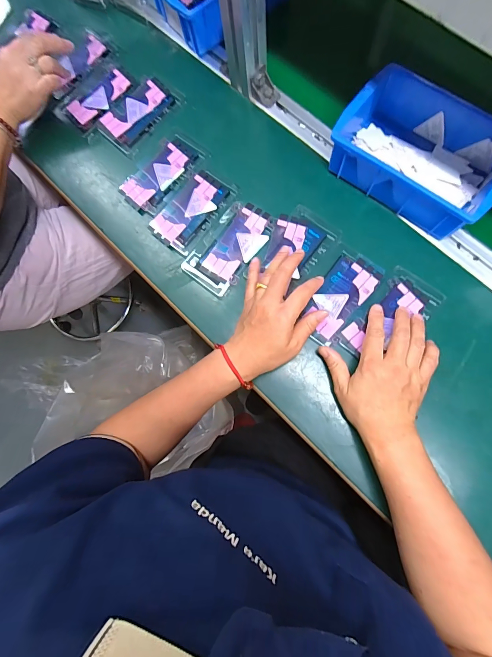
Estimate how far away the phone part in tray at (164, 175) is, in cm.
46.2
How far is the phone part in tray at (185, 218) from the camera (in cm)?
44.8
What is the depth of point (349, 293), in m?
0.403
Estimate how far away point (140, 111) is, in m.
0.472
